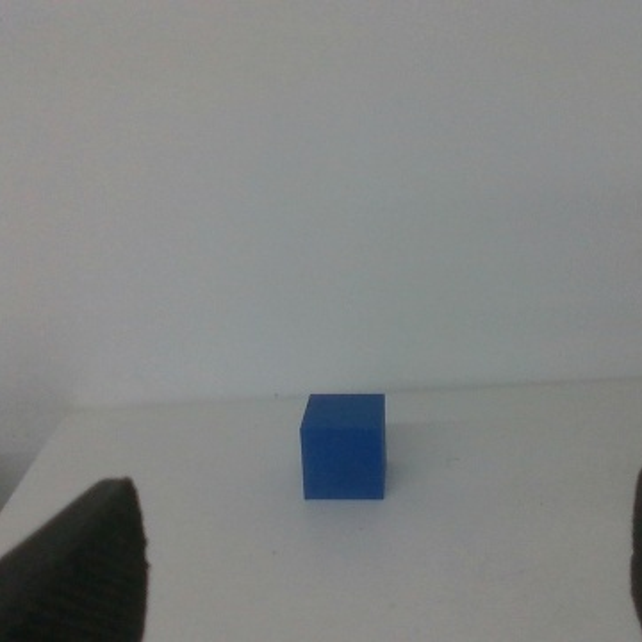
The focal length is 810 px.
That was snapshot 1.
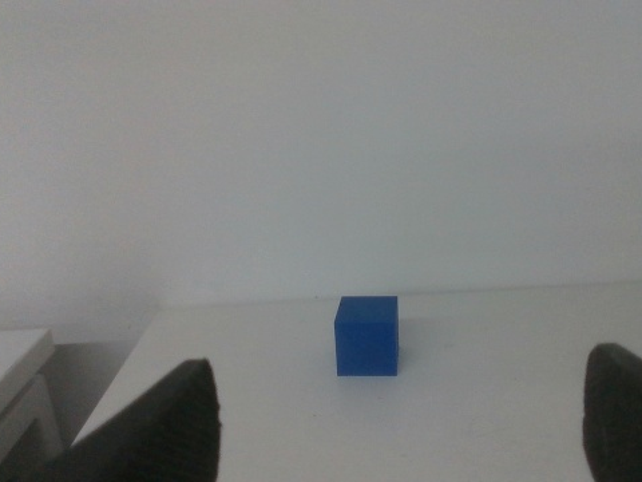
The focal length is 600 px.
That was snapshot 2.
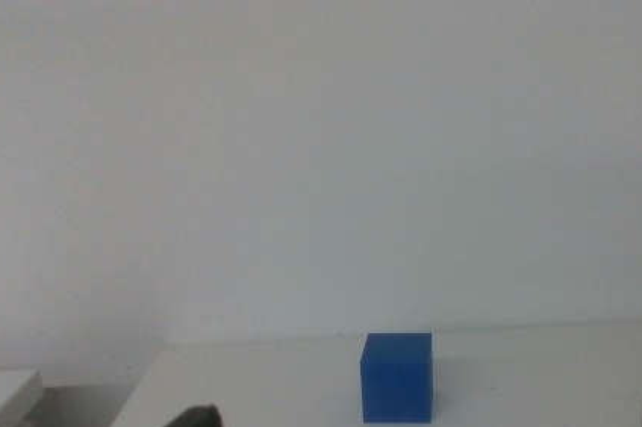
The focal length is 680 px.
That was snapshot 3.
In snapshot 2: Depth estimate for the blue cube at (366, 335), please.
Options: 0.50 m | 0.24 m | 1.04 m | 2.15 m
0.50 m
